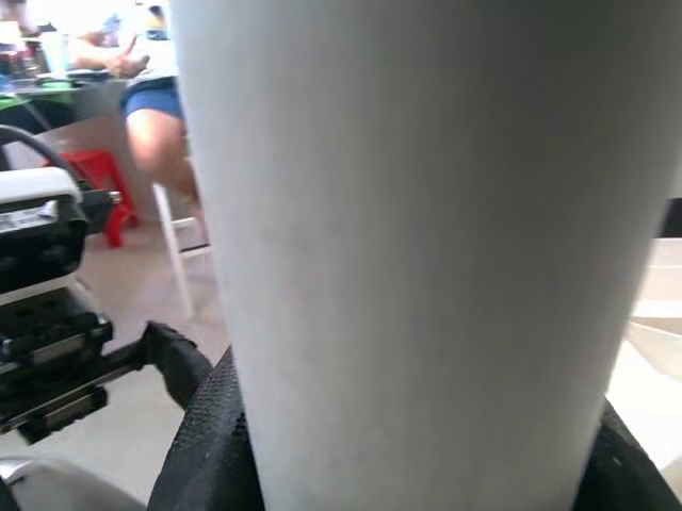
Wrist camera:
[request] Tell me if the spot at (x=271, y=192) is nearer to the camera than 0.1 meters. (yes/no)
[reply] yes
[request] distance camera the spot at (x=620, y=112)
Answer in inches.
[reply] 1.6 inches
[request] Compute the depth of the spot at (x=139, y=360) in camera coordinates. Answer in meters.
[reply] 0.223 meters
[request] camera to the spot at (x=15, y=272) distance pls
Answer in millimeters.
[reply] 175 millimeters
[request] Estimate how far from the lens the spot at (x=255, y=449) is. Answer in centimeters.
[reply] 6.3 centimeters
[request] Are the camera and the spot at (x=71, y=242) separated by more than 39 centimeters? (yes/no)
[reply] no
